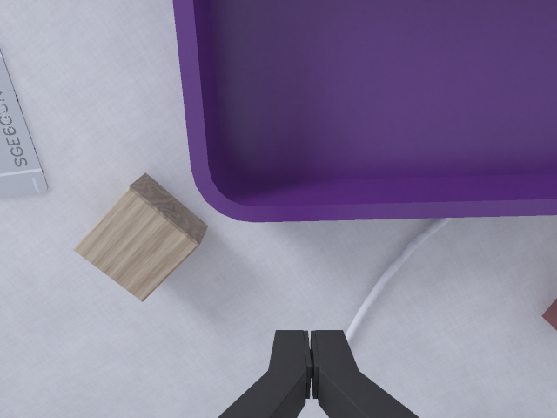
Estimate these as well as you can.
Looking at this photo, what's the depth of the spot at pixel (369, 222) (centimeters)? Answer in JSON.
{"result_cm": 20.9}
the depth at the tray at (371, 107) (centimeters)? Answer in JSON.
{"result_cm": 18.5}
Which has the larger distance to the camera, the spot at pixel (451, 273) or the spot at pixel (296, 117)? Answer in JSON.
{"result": "spot at pixel (451, 273)"}
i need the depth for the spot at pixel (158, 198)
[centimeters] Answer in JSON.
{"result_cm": 19.0}
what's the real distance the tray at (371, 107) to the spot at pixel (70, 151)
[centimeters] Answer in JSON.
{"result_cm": 14.8}
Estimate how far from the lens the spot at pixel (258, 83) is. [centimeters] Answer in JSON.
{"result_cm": 18.2}
